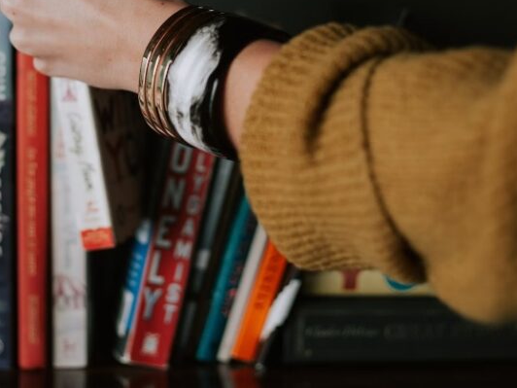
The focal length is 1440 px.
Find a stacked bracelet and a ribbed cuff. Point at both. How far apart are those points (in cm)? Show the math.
Stacked bracelet: at (194, 73), depth ≈ 69.6 cm
Ribbed cuff: at (324, 153), depth ≈ 63.6 cm
Difference across the image ≈ 6.7 cm
Depth difference = 69.6 - 63.6 = 6.0 cm
Distance = √(difference across the image² + depth difference²) = √(6.7² + 6.0²) = 9.0 cm
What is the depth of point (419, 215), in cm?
61.3
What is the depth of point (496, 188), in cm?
58.6
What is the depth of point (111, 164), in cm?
88.9
